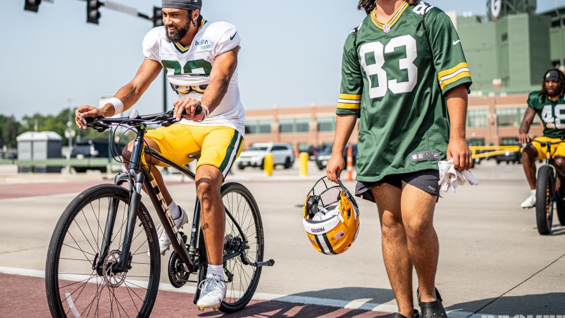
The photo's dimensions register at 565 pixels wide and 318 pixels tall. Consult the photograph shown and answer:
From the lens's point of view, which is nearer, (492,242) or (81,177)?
(492,242)

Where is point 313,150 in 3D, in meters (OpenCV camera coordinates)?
(2.56, -0.73, 56.15)

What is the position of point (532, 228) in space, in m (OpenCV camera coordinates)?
(3.20, 0.88, 8.80)

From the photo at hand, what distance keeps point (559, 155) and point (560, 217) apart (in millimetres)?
873

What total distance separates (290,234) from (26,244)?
10.5 feet

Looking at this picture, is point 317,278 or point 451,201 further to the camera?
point 451,201

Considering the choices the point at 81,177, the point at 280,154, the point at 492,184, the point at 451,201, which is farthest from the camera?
the point at 280,154

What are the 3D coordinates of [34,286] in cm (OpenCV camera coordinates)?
(-196, 101, 531)

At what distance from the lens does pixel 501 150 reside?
12322 millimetres

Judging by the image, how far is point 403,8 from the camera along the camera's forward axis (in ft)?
12.5

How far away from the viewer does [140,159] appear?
3740 millimetres

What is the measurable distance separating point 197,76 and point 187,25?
1.05 ft

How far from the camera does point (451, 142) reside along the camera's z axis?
3611 mm

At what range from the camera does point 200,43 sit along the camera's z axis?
13.6 ft

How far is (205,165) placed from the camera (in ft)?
13.1

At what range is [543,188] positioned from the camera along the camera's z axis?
26.1 ft

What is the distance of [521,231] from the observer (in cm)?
853

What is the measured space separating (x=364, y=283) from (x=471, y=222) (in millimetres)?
4648

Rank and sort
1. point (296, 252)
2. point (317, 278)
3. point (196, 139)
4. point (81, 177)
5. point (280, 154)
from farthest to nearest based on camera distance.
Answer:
point (280, 154), point (81, 177), point (296, 252), point (317, 278), point (196, 139)

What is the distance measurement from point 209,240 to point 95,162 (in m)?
29.4

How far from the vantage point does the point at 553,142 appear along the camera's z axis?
8512 millimetres

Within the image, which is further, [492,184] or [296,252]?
[492,184]

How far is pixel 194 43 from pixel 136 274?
1513mm
